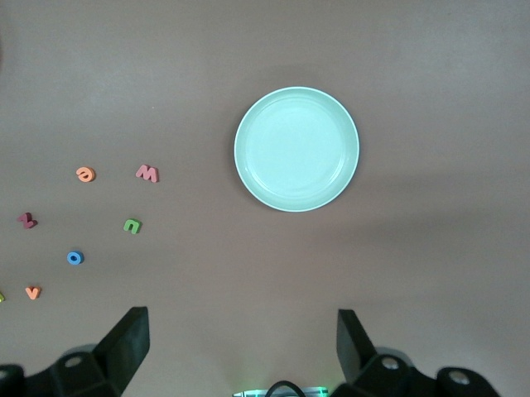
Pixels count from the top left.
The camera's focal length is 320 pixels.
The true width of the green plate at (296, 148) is 201 millimetres.
